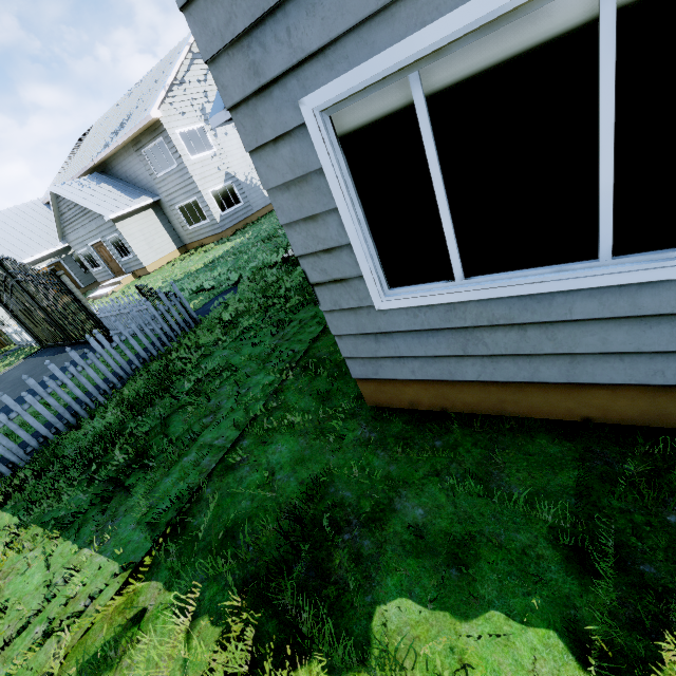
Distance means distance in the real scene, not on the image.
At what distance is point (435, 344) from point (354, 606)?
1770mm

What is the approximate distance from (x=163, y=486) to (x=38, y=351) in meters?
15.3

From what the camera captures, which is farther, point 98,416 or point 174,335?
point 174,335

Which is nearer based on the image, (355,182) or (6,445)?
(355,182)

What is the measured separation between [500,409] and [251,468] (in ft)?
7.77

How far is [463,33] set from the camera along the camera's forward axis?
1454 millimetres

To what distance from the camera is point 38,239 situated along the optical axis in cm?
2198

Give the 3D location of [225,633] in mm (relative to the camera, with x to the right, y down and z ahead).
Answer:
(-736, 1931, 2211)

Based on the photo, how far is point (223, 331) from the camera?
6969 millimetres

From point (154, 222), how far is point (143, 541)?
20679mm

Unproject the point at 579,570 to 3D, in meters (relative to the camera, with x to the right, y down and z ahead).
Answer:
(1.29, 1.24, 1.80)

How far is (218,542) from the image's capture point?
2812mm

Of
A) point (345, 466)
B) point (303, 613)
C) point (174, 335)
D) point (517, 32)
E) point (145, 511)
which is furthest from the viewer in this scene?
point (174, 335)

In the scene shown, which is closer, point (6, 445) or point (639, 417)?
point (639, 417)

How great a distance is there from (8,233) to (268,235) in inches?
766

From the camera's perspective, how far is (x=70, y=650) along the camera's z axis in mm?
2549

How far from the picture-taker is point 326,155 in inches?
79.3

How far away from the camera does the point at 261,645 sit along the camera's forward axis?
207 centimetres

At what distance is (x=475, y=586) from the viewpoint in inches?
75.3

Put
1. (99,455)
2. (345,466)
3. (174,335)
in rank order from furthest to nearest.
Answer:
(174,335) > (99,455) > (345,466)

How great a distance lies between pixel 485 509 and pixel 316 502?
128 centimetres

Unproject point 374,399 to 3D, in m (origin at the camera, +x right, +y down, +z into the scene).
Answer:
(0.35, 0.60, 3.28)

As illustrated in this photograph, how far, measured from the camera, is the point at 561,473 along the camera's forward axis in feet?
7.32
